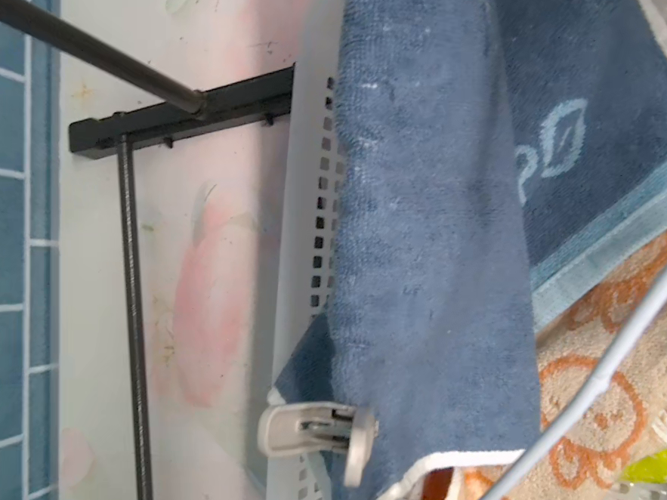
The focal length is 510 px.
**Question:** Which object has the greater depth, point (610, 453) or point (148, 189)?
A. point (610, 453) B. point (148, 189)
**Answer:** B

**Question:** Can you measure point (279, 153) to point (610, 453)?
A. 29 cm B. 7 cm C. 14 cm D. 59 cm
**Answer:** A

**Question:** Depth-wise, point (279, 153) or point (115, 14): which comes first?
A. point (279, 153) B. point (115, 14)
**Answer:** A

